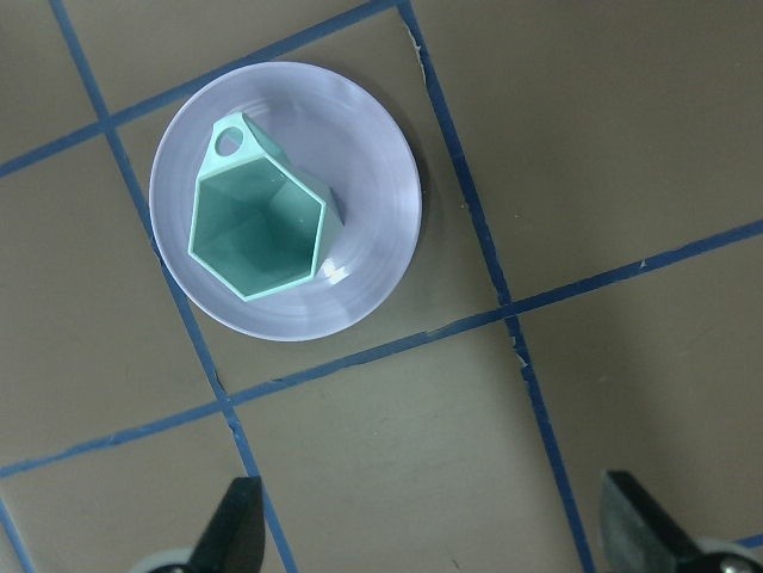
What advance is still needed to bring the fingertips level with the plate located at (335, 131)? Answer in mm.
270mm
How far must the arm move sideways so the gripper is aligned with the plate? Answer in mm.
51mm to the left
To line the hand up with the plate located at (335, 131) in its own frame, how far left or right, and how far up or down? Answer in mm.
51mm to the left; 145mm up
